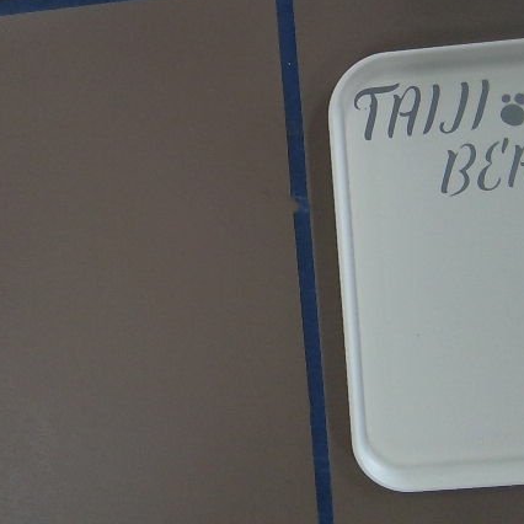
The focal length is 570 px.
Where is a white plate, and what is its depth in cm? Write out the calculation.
Position in the image: (470, 258)
Edge pixels: (462, 45), (490, 485)
Span in pixels = √((490 - 462)² + (485 - 45)²) = 441 px
True span ≈ 27.0 cm
Distance = focal length · true span / span in pixels = 570 · 27.0 / 441 = 34.9 cm
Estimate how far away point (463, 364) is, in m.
0.353
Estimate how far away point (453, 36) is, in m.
0.333
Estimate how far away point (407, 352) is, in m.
0.354
